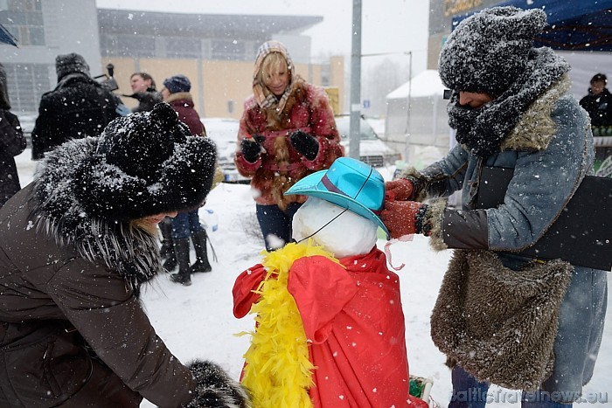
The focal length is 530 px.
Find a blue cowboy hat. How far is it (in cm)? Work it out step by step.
Pixel: (347, 188)
Opposite edges: (305, 176), (384, 198)
Apparent size = sqrt((384 - 305)**2 + (198 - 176)**2) = 82 px
Actual size ~ 22.6 cm
Distance = focal length * actual size / apparent size = 530 * 22.6 / 82 = 146.1 cm
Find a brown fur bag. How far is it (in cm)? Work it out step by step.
Pixel: (499, 318)
Opposite edges: (454, 255), (545, 379)
Apparent size = sqrt((545 - 454)**2 + (379 - 255)**2) = 154 px
Actual size ~ 41.1 cm
Distance = focal length * actual size / apparent size = 530 * 41.1 / 154 = 141.4 cm
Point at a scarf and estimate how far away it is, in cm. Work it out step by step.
Pixel: (505, 106)
Opposite edges: (459, 142), (561, 58)
Apparent size = sqrt((561 - 459)**2 + (142 - 58)**2) = 132 px
Actual size ~ 33.3 cm
Distance = focal length * actual size / apparent size = 530 * 33.3 / 132 = 133.7 cm
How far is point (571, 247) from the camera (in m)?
1.352
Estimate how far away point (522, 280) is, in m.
1.390
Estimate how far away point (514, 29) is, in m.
1.315
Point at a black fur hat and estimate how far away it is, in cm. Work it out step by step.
Pixel: (145, 168)
Opposite edges: (73, 189), (213, 147)
Apparent size = sqrt((213 - 73)**2 + (189 - 147)**2) = 146 px
Actual size ~ 33.3 cm
Distance = focal length * actual size / apparent size = 530 * 33.3 / 146 = 120.9 cm
